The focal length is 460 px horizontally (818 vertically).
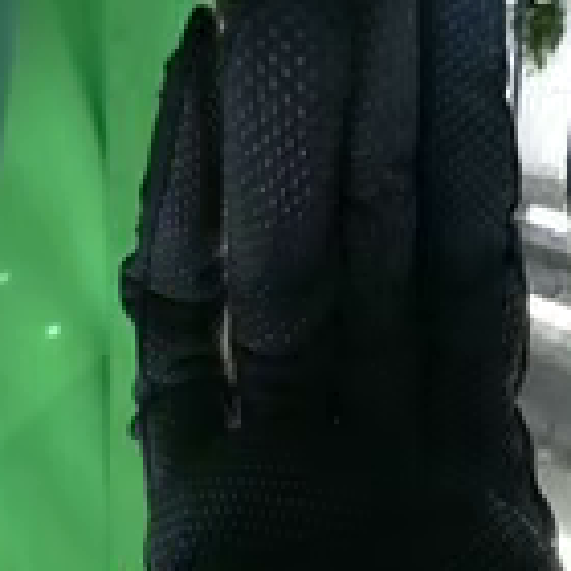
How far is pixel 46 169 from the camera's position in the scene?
1.160 metres

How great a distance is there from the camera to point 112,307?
1.330 meters

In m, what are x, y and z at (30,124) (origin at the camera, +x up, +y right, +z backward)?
(0.215, -0.602, -1.121)

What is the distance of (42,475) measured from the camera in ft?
4.324

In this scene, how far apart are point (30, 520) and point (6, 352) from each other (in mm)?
306

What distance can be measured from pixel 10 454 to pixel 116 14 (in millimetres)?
708

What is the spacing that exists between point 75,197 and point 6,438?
40.1 cm

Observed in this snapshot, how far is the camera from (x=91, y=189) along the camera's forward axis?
4.040 feet

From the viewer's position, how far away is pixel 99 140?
1216 mm

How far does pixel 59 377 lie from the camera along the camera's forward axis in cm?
128.3

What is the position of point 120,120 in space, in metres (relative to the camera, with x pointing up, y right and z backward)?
(0.245, -0.433, -1.237)

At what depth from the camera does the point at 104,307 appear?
131.5 centimetres

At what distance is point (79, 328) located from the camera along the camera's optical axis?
4.229 ft

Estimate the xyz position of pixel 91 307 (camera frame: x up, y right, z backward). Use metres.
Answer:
(-0.035, -0.532, -1.297)

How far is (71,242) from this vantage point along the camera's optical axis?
122.8 cm

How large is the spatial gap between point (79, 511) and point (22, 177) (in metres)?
0.596

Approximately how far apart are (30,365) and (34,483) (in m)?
0.209
